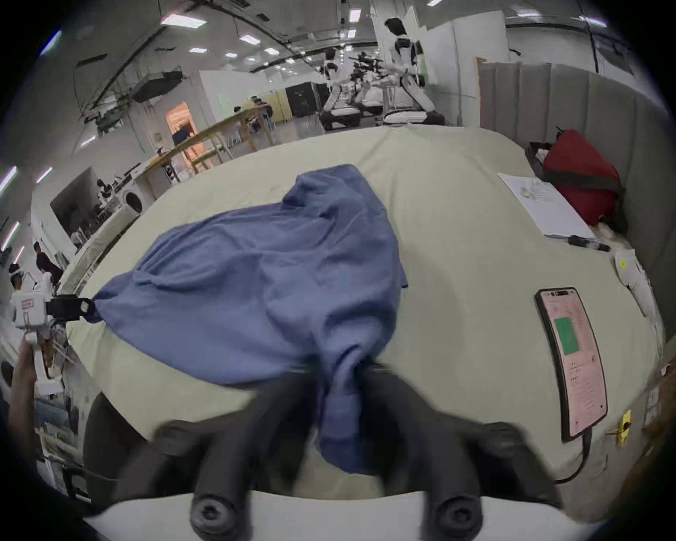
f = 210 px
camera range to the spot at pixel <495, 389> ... 12.2 cm
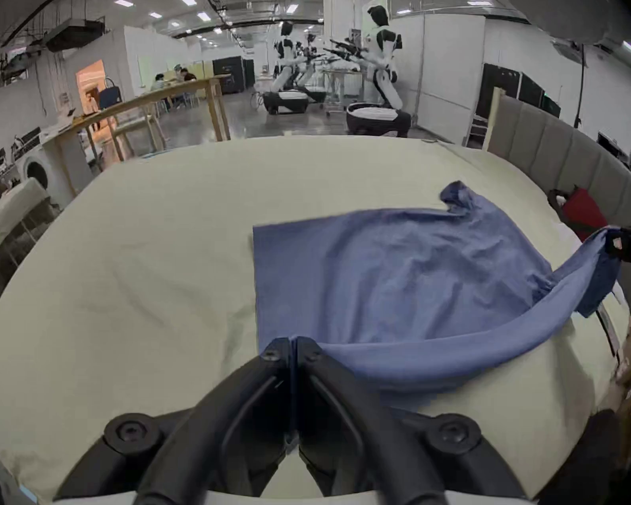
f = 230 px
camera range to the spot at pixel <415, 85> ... 248.1 cm
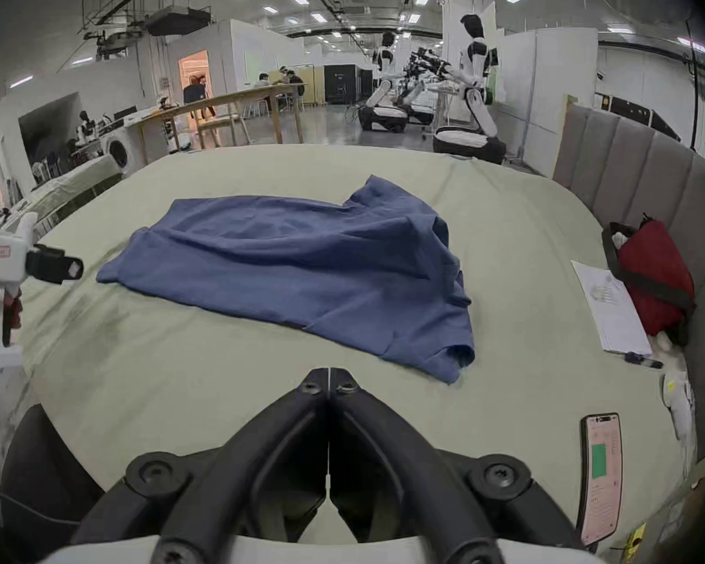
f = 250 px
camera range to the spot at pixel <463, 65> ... 154.4 cm
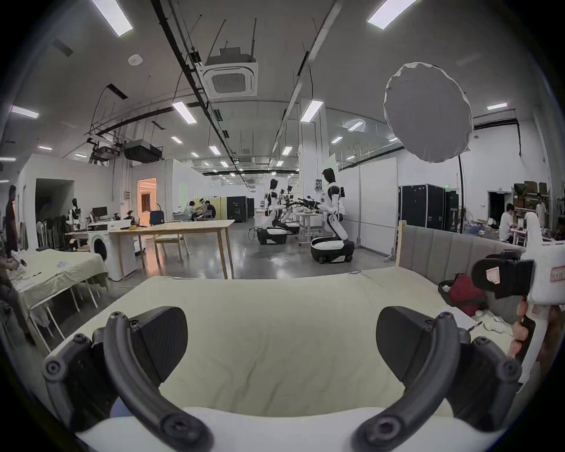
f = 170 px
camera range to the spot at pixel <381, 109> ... 508.0 cm
